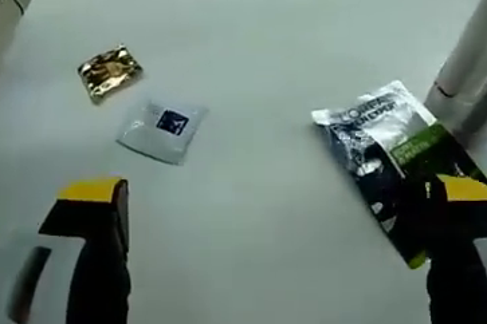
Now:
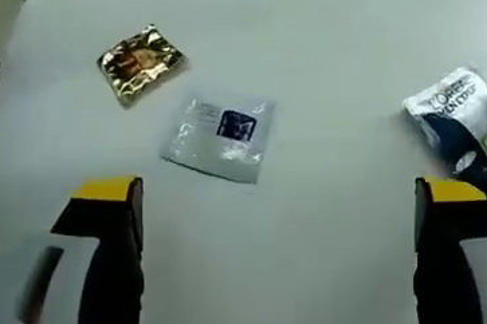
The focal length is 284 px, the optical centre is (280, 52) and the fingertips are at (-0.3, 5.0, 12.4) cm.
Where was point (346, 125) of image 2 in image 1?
[262, 129]
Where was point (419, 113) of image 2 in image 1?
[327, 123]
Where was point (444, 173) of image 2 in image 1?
[347, 176]
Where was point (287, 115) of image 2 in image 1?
[214, 118]
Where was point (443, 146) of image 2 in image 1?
[346, 153]
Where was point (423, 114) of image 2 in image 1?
[331, 125]
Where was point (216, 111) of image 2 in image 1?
[159, 110]
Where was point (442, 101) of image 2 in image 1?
[353, 115]
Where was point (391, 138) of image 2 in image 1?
[299, 142]
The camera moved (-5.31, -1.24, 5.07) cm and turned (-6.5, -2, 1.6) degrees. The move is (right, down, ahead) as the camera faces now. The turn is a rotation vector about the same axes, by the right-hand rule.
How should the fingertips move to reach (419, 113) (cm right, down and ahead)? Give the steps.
Match in image 1: (327, 123)
Lens distortion: too large to triangulate
Estimated depth ≈ 19.0 cm
Right of the camera ≈ 10.3 cm
Down from the camera ≈ 4.5 cm
Offset = (right, down, depth) - fingertips = (10.3, 4.5, 19.0) - (-0.3, 5.0, 12.4) = (10.6, -0.5, 6.6) cm
Is that point where the fingertips would close? no
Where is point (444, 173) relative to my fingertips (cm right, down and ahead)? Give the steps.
Match in image 1: (347, 176)
Lens distortion: too large to triangulate
Estimated depth ≈ 16.2 cm
Right of the camera ≈ 11.5 cm
Down from the camera ≈ 8.5 cm
Offset = (right, down, depth) - fingertips = (11.5, 8.5, 16.2) - (-0.3, 5.0, 12.4) = (11.8, 3.5, 3.8) cm
Is that point where the fingertips would close? no
